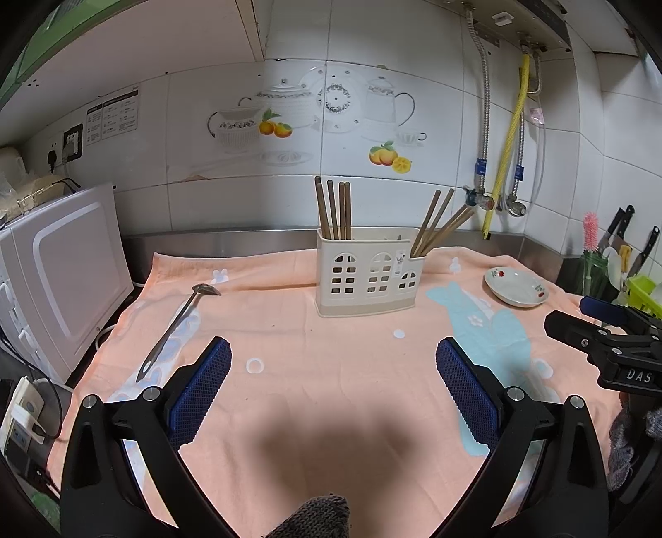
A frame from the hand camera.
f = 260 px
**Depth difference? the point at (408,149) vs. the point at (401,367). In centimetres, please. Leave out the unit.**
15.9

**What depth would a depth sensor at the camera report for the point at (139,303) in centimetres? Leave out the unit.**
38.3

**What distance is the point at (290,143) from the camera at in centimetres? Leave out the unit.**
45.1

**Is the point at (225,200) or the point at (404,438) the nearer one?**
point at (404,438)

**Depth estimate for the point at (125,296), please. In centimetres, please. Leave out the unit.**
40.1

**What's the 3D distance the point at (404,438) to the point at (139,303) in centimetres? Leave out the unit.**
49.3

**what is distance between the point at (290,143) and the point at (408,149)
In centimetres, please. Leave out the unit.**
25.1

